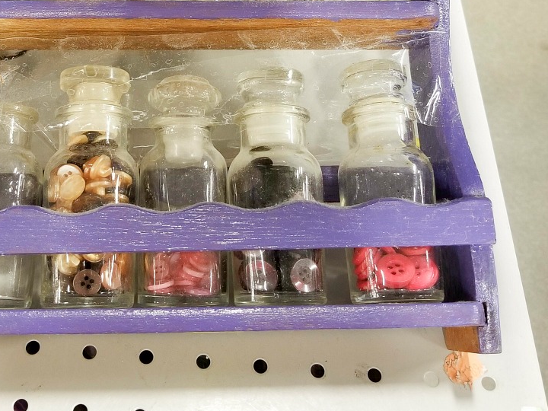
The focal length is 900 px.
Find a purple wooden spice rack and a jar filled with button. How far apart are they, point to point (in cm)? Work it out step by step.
Purple wooden spice rack: pixel (200, 31), depth ~ 44.2 cm
Jar filled with button: pixel (90, 186), depth ~ 41.1 cm
Difference in the image plane ~ 8.8 cm
Depth difference = 44.2 - 41.1 = 3.1 cm
Distance = sqrt(difference in the image plane**2 + depth difference**2) = sqrt(8.8**2 + 3.1**2) = 9.3 cm
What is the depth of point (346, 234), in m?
0.39
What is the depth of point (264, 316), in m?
0.40
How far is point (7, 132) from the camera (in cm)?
43.4
